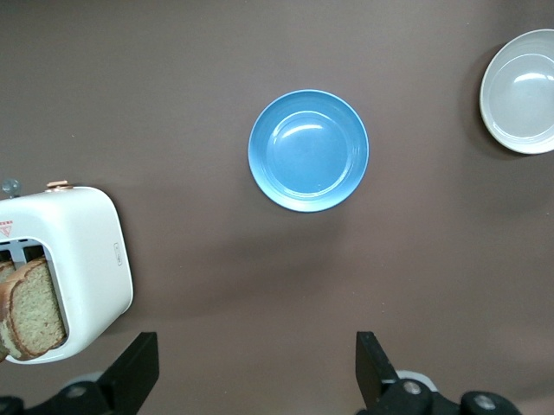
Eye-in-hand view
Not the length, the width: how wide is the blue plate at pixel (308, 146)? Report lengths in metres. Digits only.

0.199

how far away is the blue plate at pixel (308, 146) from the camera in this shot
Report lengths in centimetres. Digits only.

56.9

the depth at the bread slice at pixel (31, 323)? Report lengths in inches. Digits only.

15.4

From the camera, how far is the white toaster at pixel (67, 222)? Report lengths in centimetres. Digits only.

43.8

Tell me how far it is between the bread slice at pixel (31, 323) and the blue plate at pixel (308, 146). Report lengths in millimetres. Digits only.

455

